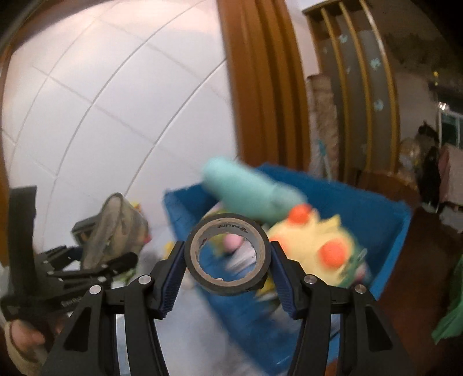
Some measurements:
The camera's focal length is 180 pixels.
Question: How wide should I open the fingers to get around the small black tape roll near (211, 226)?
Answer: 5.5 cm

Question: which of the blue container near (378, 221) and the small black tape roll near (211, 226) does the camera see from farther away
Answer: The blue container

